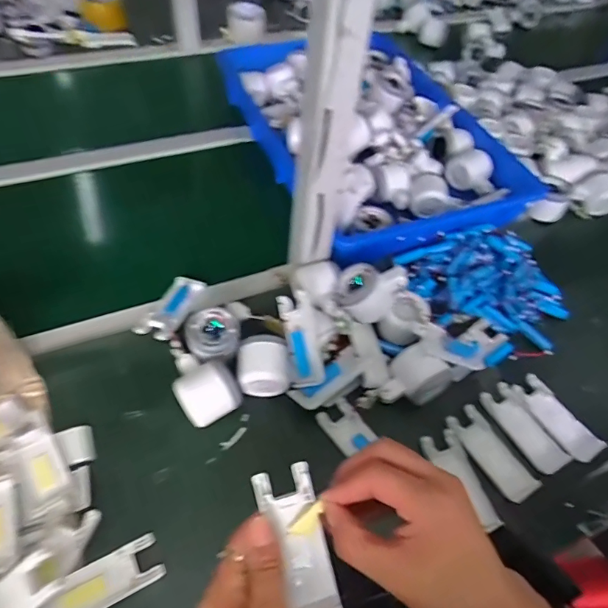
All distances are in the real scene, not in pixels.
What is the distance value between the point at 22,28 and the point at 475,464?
125.4 centimetres

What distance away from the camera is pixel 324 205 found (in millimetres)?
519

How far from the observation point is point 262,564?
29.3cm

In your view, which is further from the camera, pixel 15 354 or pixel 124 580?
pixel 15 354

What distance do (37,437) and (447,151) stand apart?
2.388 ft

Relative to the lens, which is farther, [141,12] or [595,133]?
[141,12]

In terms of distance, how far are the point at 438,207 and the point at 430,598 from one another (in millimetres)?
548

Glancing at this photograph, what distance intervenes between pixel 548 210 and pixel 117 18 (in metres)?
1.020

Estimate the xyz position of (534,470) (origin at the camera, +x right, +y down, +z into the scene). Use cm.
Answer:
(25.5, 18.5, 49.3)

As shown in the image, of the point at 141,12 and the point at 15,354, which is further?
the point at 141,12

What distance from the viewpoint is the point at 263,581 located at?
28.7 centimetres

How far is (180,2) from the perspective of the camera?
0.962 m

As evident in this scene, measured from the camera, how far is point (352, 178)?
0.622m

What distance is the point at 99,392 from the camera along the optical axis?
501mm

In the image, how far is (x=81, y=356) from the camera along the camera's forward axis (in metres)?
0.522

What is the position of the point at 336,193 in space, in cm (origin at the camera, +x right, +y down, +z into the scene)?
(3.8, -13.0, 52.2)

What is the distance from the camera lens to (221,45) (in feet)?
3.525

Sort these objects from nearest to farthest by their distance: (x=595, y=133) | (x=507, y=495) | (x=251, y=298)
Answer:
(x=507, y=495) → (x=251, y=298) → (x=595, y=133)

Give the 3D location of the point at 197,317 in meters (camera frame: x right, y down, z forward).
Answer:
(-0.123, 0.016, 0.514)

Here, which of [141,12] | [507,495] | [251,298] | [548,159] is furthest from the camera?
[141,12]

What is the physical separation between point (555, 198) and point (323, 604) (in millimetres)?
674

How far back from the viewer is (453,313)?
60.3cm

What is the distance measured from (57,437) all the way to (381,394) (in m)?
0.353
